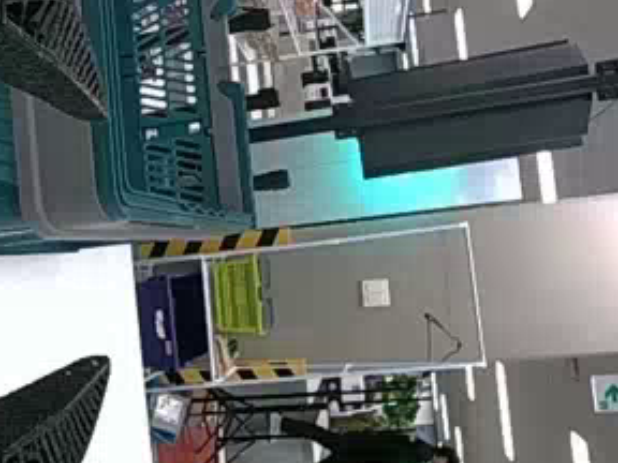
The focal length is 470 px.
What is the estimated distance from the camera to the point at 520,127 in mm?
1474

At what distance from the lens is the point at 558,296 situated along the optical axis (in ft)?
6.805

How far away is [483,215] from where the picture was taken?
2129 mm

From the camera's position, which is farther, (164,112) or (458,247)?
(458,247)

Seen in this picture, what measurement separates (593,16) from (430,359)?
100.12 inches

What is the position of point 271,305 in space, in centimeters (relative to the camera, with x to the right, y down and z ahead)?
(-18.4, 35.7, 224.1)

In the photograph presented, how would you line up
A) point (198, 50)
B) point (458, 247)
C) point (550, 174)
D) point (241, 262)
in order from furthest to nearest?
point (550, 174), point (458, 247), point (241, 262), point (198, 50)

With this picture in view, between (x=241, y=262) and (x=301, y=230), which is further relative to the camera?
(x=301, y=230)

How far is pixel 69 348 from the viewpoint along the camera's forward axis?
59.1cm

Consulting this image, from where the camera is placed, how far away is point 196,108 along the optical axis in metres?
0.556

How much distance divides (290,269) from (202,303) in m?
0.444

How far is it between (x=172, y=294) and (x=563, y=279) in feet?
5.568

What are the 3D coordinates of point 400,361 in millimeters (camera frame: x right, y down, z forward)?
(419, 601, 2162)

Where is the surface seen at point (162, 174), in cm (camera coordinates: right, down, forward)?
(-17.9, -6.9, 56.1)

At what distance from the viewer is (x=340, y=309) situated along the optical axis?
7.235 ft

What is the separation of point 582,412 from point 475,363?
1713 mm

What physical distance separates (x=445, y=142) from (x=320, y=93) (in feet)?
25.052

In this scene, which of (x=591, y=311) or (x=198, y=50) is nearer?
(x=198, y=50)

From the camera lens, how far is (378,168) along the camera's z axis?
156.9cm

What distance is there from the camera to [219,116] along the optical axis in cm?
54.6

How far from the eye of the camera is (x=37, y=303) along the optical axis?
21.52 inches

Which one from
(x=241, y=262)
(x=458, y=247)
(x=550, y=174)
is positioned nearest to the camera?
(x=241, y=262)

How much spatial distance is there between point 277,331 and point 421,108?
128.9 cm
